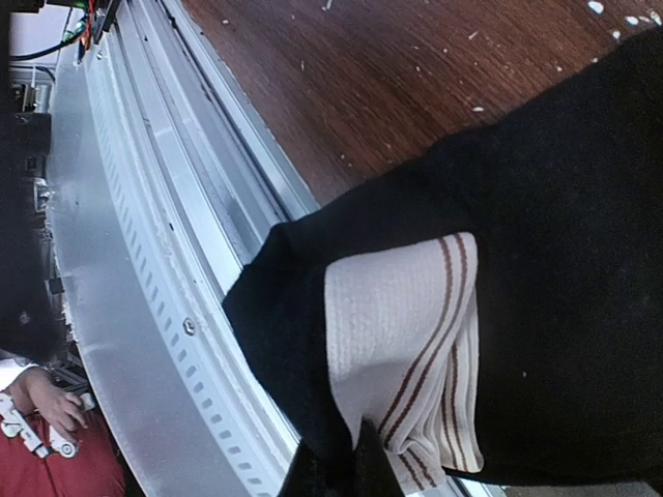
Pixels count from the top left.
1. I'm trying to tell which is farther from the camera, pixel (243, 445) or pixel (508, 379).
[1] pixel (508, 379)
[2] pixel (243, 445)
2
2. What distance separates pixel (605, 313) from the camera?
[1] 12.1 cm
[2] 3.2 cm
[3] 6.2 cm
3
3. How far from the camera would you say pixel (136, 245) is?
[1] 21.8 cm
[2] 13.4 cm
1
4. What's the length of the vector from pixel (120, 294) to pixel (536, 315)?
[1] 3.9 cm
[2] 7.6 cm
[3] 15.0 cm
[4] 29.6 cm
4
